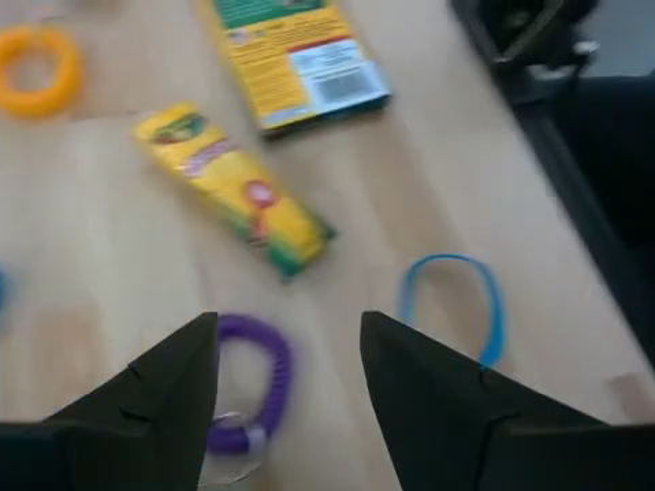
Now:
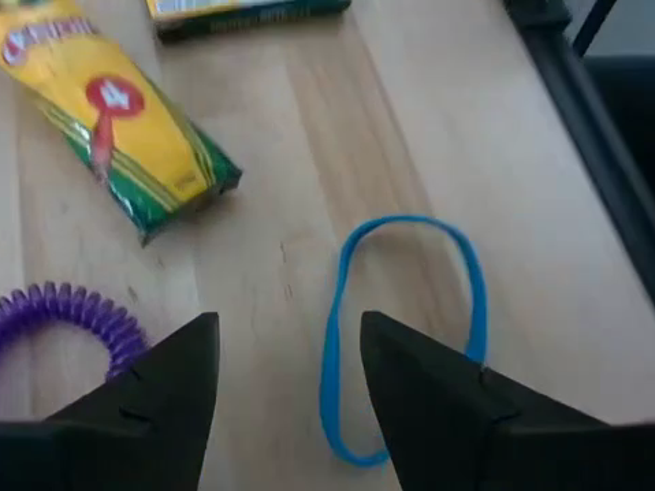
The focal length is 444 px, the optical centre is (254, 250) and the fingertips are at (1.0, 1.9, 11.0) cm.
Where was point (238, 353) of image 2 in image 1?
[348, 353]
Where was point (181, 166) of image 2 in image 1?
[305, 235]
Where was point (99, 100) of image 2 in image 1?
[251, 198]
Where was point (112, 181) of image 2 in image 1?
[266, 250]
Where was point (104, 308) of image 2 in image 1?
[260, 328]
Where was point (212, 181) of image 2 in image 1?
[323, 242]
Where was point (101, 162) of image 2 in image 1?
[259, 238]
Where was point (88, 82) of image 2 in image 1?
[242, 187]
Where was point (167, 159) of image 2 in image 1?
[296, 231]
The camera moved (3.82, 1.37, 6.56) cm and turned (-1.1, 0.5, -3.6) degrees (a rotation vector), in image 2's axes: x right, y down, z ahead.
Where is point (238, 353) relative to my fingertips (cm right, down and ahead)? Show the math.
Same point in image 1: (348, 353)
Lens distortion: small
With the camera's turn undone = (348, 353) rotated by (1.1, -0.5, 3.6) degrees = (337, 349)
Parallax in x = 337 − 238 = 99 px
Pixels from centre = 337 − 254 = 83 px
Depth = (focal length × move right − pixels from centre × move ahead) / parallax = (444 × 3.82 − 83 × 6.56) / 99 = (1696.08 − 544.48) / 99 = 1151.6 / 99 = 11.6 cm
Right of the camera = (x − centre x) × depth / focal length = (238 − 254) × 11.6 / 444 = -0.4 cm
Down from the camera = (y − centre y) × depth / focal length = (353 − 250) × 11.6 / 444 = 2.7 cm
Offset = (right, down, depth) − fingertips = (-0.4, 2.7, 11.6) − (1.0, 1.9, 11.0) = (-1.4, 0.8, 0.6) cm
Would closing now pinch that exact spot? maybe
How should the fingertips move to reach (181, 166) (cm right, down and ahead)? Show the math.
Same point in image 1: (305, 235)
Lens distortion: small
With the camera's turn undone = (305, 235) rotated by (1.1, -0.5, 3.6) degrees = (302, 230)
Parallax in x = 302 − 181 = 121 px
Pixels from centre = 302 − 254 = 48 px
Depth = (focal length × move right − pixels from centre × move ahead) / parallax = (444 × 3.82 − 48 × 6.56) / 121 = (1696.08 − 314.88) / 121 = 1381.2 / 121 = 11.4 cm
Right of the camera = (x − centre x) × depth / focal length = (181 − 254) × 11.4 / 444 = -1.9 cm
Down from the camera = (y − centre y) × depth / focal length = (166 − 250) × 11.4 / 444 = -2.2 cm
Offset = (right, down, depth) − fingertips = (-1.9, -2.2, 11.4) − (1.0, 1.9, 11.0) = (-2.9, -4.1, 0.4) cm
Would closing now pinch that exact spot? no
